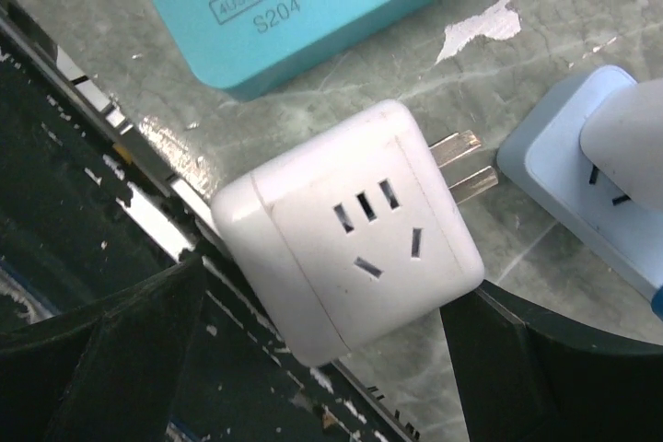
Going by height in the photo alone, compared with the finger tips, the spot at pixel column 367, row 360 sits lower.
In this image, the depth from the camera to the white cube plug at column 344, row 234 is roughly 3.9 inches.
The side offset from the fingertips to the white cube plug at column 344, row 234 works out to 0.3 inches to the right.
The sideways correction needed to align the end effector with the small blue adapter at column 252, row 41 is 0.8 inches to the left.
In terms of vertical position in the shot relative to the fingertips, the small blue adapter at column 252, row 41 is further up.
